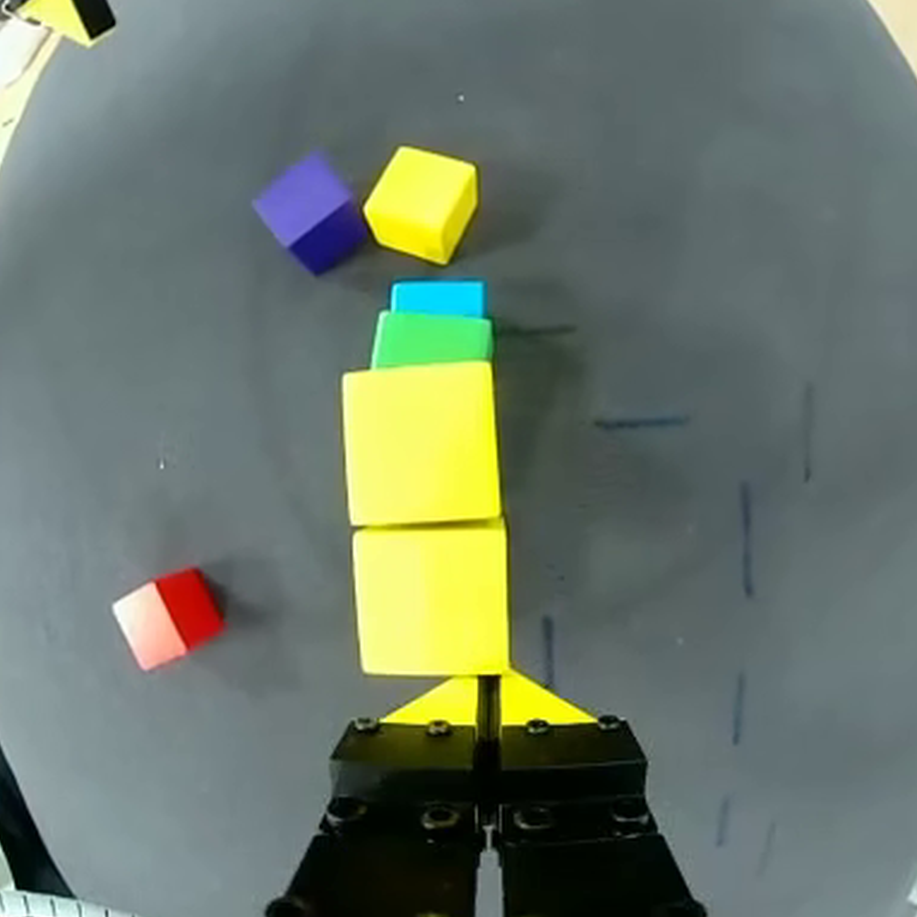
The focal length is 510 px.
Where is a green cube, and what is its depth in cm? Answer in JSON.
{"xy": [409, 339], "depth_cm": 12.3}
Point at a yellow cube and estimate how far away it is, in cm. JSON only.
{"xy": [430, 584], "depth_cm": 9.6}
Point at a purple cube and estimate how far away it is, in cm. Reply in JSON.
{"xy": [308, 207], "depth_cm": 15.0}
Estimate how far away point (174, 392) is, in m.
0.180
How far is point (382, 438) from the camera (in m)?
0.094
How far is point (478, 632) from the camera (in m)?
0.096
